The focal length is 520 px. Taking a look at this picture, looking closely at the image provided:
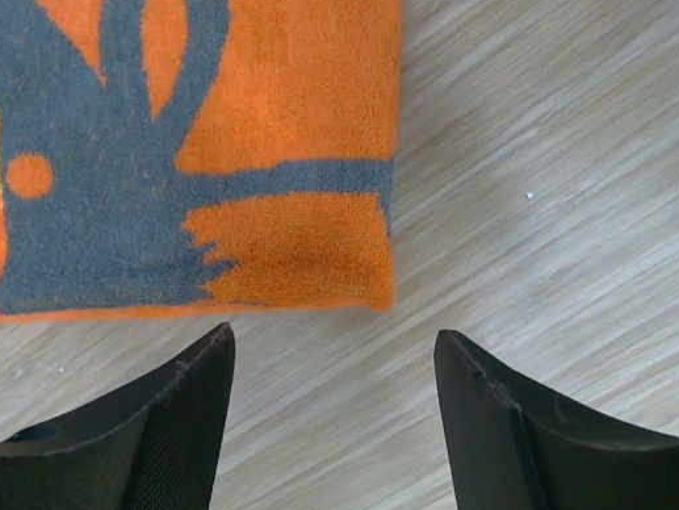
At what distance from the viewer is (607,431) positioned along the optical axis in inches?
2.87

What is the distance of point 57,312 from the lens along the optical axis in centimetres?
19.9

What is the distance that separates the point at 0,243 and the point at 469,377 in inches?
7.59

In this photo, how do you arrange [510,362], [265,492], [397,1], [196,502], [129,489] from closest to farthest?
[129,489], [196,502], [397,1], [510,362], [265,492]

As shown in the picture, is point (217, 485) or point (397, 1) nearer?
point (397, 1)

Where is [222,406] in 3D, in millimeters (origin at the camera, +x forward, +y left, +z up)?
(133, 30, -40)

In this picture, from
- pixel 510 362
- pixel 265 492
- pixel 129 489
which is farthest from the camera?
pixel 265 492

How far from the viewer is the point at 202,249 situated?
190 mm

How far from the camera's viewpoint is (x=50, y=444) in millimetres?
68

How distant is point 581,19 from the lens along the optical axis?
17.8 centimetres

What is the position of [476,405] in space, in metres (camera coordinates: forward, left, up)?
(0.105, -0.028, -0.031)

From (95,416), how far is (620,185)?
0.590 feet

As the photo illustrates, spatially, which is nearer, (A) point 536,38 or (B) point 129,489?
(B) point 129,489

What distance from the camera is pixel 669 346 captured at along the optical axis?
18.7 cm

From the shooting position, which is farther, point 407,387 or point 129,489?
point 407,387

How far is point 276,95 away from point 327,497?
0.163 metres

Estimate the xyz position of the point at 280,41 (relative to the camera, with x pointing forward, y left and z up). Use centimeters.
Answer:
(18.1, 2.0, 7.3)

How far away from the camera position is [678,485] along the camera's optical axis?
0.047 meters

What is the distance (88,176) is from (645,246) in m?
0.209

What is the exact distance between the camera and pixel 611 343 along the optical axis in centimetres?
19.0

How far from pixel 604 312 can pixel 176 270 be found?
0.160 m

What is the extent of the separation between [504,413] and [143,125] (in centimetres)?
16.3

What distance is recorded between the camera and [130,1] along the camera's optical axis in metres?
0.185
